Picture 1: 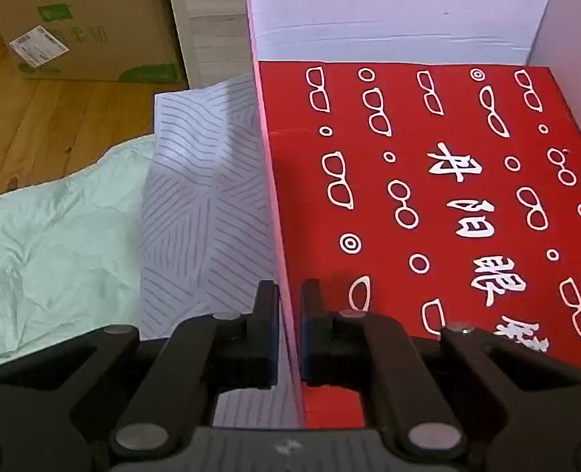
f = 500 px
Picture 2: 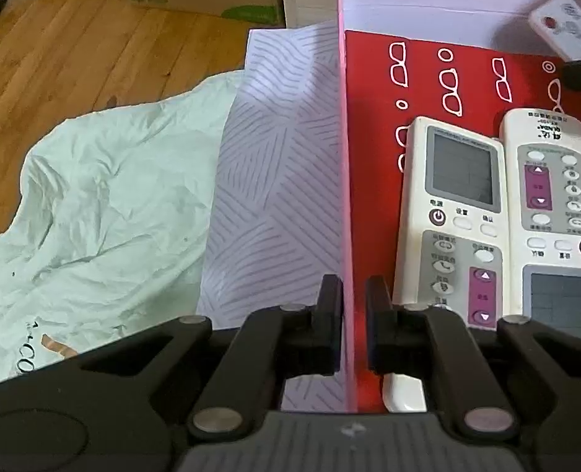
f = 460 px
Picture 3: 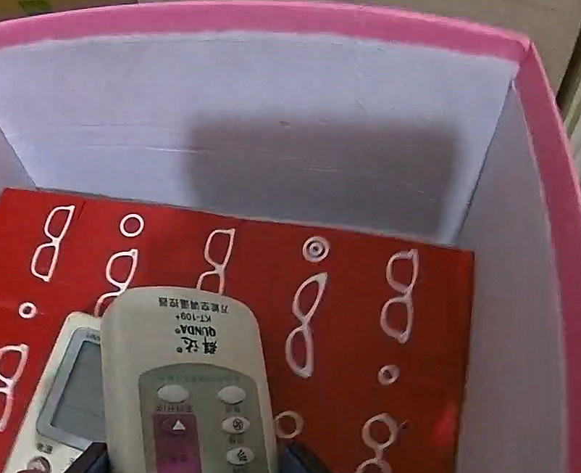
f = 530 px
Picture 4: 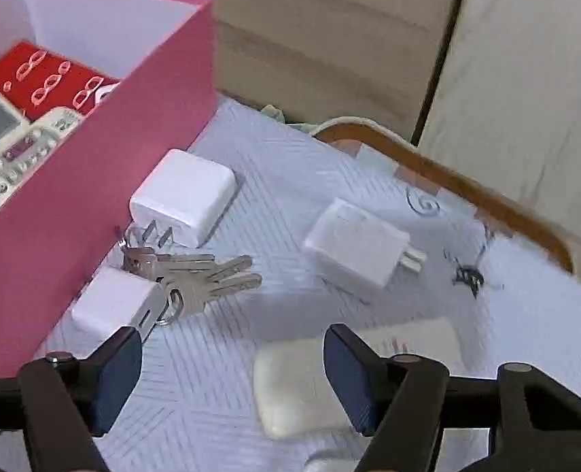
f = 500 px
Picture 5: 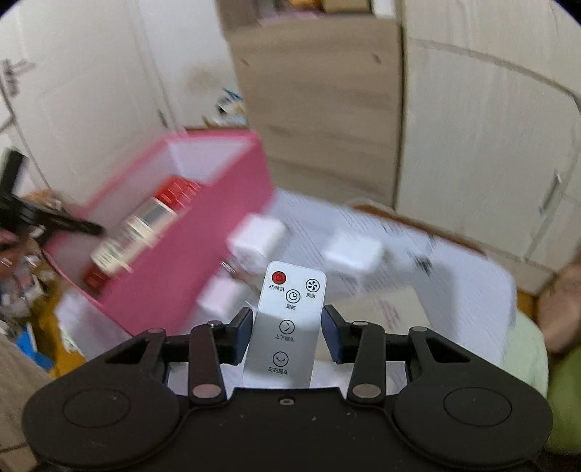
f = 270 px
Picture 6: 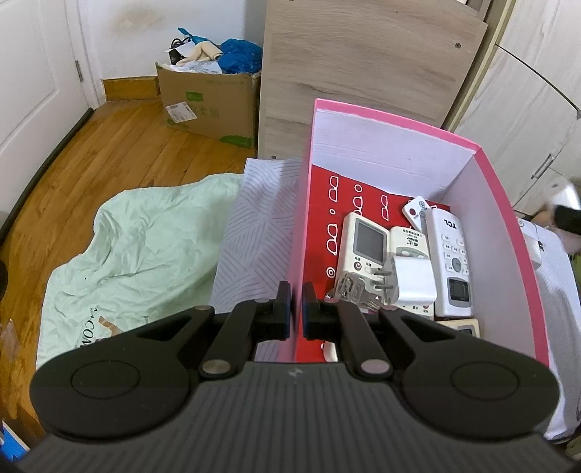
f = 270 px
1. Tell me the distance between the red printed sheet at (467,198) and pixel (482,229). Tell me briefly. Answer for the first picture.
Roughly 18 millimetres in a straight line.
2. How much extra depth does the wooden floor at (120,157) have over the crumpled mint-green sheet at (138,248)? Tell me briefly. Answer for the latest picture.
About 208 millimetres further away.
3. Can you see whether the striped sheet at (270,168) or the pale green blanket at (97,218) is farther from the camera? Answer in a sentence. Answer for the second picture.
The pale green blanket is the farther one.
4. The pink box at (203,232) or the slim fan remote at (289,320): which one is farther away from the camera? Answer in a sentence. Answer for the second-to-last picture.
The farther one is the pink box.
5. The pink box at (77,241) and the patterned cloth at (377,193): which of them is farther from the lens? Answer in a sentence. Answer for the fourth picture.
That's the patterned cloth.
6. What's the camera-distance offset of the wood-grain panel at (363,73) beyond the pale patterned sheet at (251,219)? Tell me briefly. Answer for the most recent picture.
225 millimetres farther.
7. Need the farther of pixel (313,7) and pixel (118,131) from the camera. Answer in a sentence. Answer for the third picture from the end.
Pixel (313,7) is more distant.
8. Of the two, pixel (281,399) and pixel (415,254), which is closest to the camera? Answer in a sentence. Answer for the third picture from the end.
The nearer one is pixel (281,399).
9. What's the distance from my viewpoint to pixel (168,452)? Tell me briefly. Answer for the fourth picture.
Roughly 253 millimetres from the viewpoint.
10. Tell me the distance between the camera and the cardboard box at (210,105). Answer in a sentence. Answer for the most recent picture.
I'd say 742 millimetres.
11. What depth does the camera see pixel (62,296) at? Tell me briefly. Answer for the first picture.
607 millimetres.
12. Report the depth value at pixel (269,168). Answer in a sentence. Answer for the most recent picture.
The depth is 333 millimetres.
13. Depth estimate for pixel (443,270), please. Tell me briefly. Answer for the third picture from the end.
Close to 335 millimetres.
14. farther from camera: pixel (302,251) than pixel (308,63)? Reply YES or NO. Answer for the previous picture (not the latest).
NO
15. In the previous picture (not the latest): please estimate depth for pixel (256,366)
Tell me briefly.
Roughly 126 millimetres from the viewpoint.
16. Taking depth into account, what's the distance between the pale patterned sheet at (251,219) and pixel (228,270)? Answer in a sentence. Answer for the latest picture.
They're about 62 millimetres apart.
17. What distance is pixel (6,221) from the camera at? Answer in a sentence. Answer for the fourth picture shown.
The camera is 217 millimetres from pixel (6,221).
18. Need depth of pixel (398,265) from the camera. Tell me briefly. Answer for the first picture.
206 millimetres or so.
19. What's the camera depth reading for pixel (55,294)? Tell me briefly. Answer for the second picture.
Close to 582 millimetres.
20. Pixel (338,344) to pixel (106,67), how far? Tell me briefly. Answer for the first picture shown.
Estimated: 857 millimetres.
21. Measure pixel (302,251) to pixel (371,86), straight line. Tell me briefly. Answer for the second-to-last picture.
Looks like 416 millimetres.
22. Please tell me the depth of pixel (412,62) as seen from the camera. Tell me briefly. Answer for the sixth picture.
468 millimetres, roughly.
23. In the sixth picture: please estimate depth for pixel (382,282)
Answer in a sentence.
I'd say 229 millimetres.
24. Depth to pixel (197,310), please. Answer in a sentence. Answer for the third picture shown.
That's 140 millimetres.
